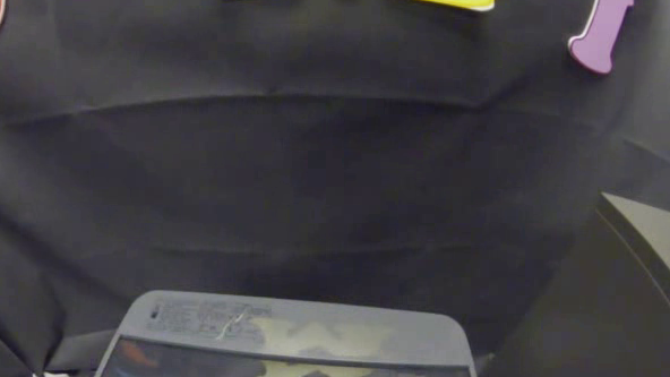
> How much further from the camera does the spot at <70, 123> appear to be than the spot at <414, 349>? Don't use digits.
One hundred sixty-one millimetres.
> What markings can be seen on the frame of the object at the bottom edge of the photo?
It has small dark printed markings towards its left side and pale, yellowish irregular patches farther right.
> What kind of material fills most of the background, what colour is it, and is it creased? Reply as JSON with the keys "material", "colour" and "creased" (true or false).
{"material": "fabric", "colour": "black", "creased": true}
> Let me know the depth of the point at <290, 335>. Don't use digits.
Two hundred ninety-one millimetres.
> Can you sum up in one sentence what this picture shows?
A creased black cloth fills most of the view, with a grey-framed object with a dark panel at the bottom, a dark grey object at the right, and parts of purple and yellow items along the top.
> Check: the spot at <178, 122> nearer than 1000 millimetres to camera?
Yes.
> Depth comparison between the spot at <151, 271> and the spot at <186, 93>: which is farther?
The spot at <151, 271>.
